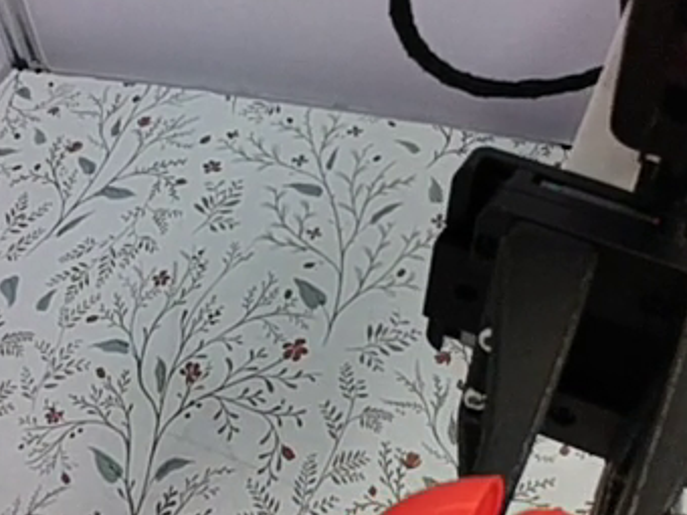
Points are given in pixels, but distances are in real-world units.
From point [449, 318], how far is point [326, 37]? 53.7cm
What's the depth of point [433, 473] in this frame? 42.5cm
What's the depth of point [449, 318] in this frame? 18.1cm
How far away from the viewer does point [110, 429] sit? 44.9cm
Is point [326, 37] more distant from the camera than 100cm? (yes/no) No
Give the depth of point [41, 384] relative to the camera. 47.1cm
